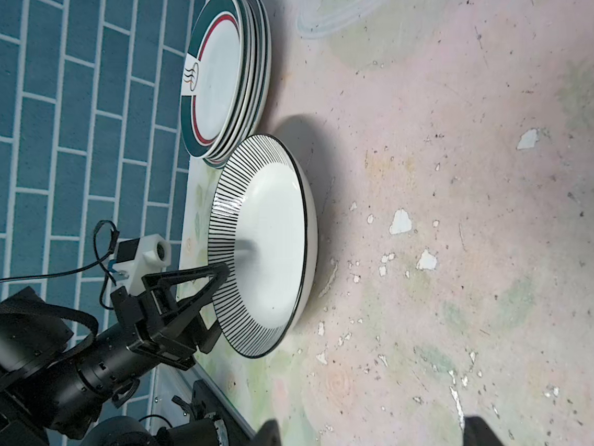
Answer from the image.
Question: Next: pixel (341, 371) or pixel (186, 85), which is closer to the camera?
Answer: Pixel (341, 371).

Question: Give me the range from the camera to pixel (105, 387). [cm] No need to be exact.
Answer: 36 centimetres.

Question: the depth at pixel (131, 441)? [cm] No need to be exact.
Answer: 38 centimetres.

Question: Depth reading at pixel (468, 305)? [cm] No need to be exact.
Answer: 20 centimetres.

Question: What's the depth to pixel (575, 205)? [cm] No need to be exact.
Answer: 16 centimetres.

Question: What's the distance from my viewpoint to pixel (154, 90)? [cm] No need to be exact.
Answer: 66 centimetres.

